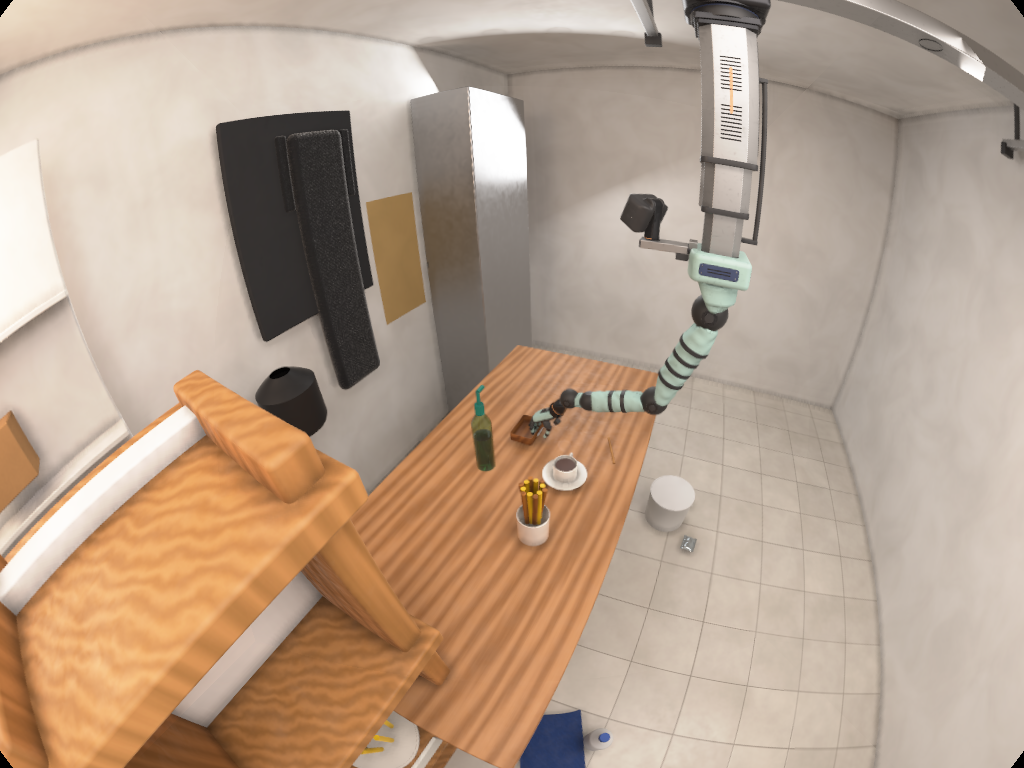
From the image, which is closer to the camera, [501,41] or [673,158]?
[501,41]

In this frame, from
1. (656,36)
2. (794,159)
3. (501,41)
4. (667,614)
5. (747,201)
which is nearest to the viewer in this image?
(747,201)

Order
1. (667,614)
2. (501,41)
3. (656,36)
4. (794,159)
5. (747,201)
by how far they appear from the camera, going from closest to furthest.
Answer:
(747,201), (656,36), (667,614), (501,41), (794,159)

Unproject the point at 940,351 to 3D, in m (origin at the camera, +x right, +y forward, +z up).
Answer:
(2.451, 1.155, 0.186)

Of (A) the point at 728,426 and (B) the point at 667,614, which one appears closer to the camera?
(B) the point at 667,614

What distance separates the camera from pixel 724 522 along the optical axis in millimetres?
1939

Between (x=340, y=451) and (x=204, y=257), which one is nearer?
(x=204, y=257)

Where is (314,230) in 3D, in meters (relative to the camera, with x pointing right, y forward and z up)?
(-0.869, 1.423, 0.676)

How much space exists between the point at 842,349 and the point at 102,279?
4601 millimetres

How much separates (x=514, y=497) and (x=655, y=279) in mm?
2449

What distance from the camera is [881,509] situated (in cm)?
151.6

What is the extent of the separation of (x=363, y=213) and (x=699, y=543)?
102.29 inches

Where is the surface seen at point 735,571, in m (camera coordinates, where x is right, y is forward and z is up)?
(1.223, 1.652, -1.026)

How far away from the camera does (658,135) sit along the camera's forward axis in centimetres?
235.2

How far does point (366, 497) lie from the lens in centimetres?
38.7

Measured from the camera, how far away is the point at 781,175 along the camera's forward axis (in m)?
2.052

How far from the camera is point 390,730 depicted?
704mm

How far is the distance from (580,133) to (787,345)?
2.512 metres

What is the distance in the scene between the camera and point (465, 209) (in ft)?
6.675

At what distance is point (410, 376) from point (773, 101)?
11.106ft

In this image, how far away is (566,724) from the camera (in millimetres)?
1108

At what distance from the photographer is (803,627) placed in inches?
49.79

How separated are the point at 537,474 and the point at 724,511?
1.426 m
